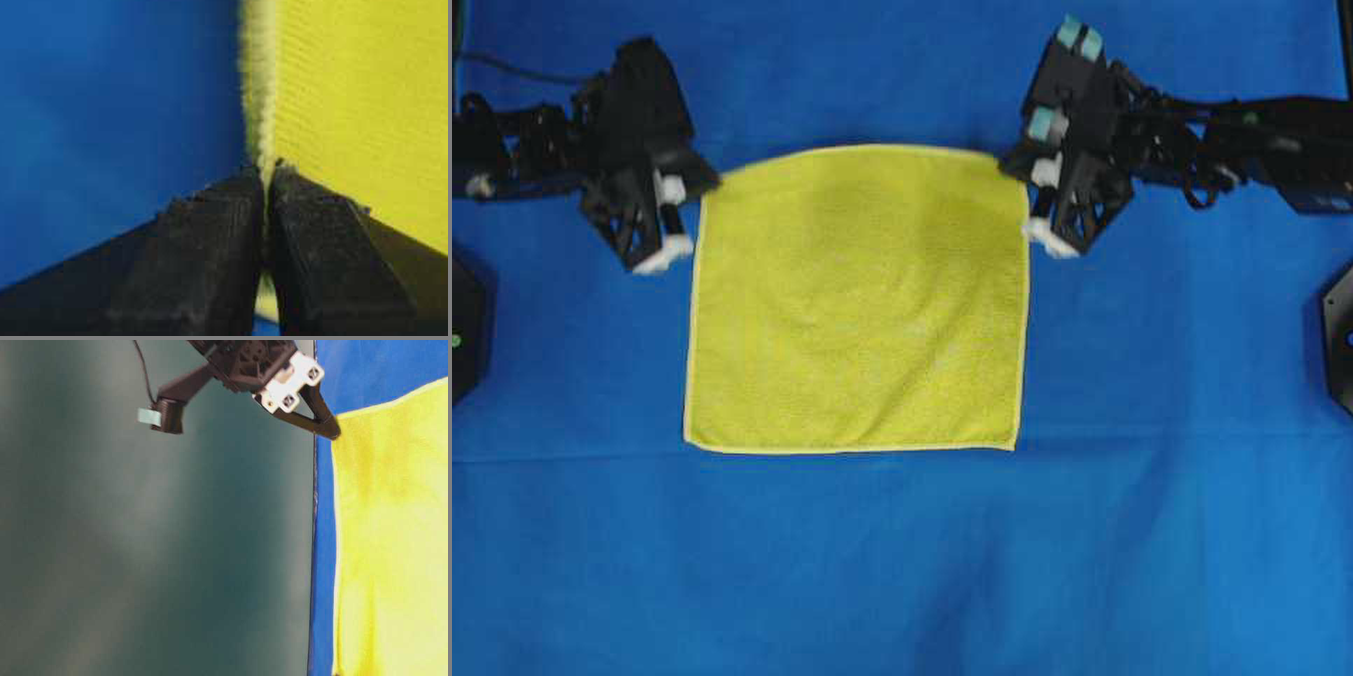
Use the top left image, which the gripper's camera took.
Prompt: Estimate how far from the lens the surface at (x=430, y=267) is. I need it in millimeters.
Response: Around 107 mm.

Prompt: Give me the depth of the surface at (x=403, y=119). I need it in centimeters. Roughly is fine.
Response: It's about 20 cm away.

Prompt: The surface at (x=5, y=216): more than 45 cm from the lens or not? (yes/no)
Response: No

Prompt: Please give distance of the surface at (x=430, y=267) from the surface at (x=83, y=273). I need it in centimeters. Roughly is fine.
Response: The distance is about 4 cm.

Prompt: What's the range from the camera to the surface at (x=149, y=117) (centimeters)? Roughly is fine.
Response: Estimated at 22 cm.

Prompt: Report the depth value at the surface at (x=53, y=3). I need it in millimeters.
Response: It's about 220 mm away.

